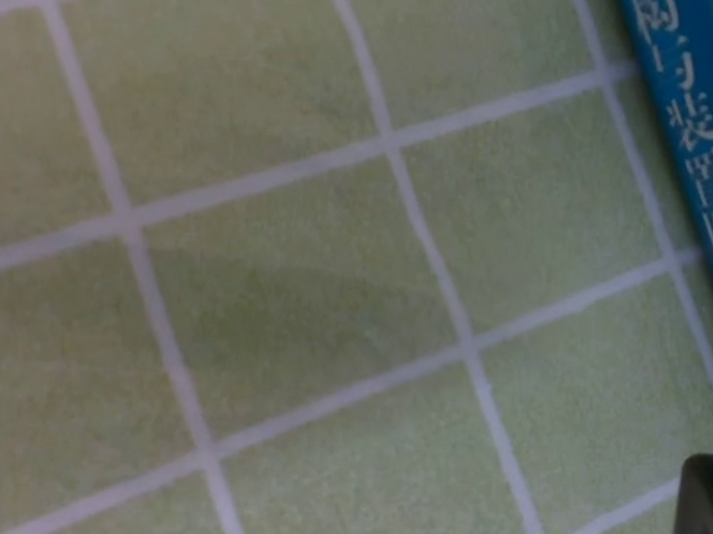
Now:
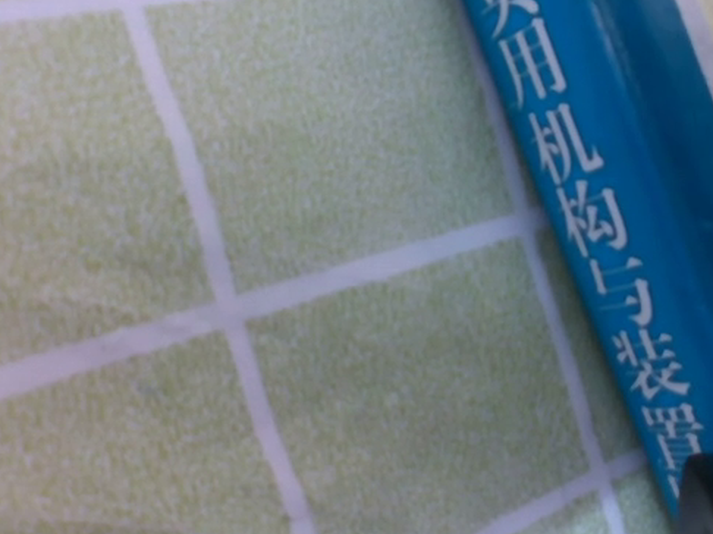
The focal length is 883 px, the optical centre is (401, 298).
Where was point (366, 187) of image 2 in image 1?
[481, 55]
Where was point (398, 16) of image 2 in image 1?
out of view
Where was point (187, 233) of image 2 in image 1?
[359, 91]
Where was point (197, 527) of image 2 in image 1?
[376, 277]
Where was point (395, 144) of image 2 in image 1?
[502, 24]
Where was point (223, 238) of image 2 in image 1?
[383, 93]
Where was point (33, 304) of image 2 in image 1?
[269, 136]
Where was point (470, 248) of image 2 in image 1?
[562, 96]
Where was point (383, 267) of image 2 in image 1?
[496, 111]
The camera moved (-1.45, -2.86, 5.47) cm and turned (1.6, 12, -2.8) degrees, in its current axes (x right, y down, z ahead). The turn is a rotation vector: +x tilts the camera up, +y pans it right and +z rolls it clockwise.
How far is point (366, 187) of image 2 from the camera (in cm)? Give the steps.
Same point in image 1: (481, 55)
Lens distortion: small
Without the rotation = (481, 55) rotated by (-1.6, -12, 2.8) degrees = (307, 81)
Disparity in y = 81 − 187 = -106 px
Pixels from centre = 81 − 298 = -217 px
Depth = (focal length × move down − pixels from centre × move ahead) ÷ disparity = (883 × (-2.86) − (-217) × 5.47) ÷ (-106) = (-2525.38 − (-1186.99)) ÷ (-106) = -1338.39 ÷ (-106) = 12.6 cm
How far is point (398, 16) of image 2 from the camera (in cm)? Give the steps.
Same point in image 1: out of view, so can't triangulate
Estimated depth ≈ 13.6 cm
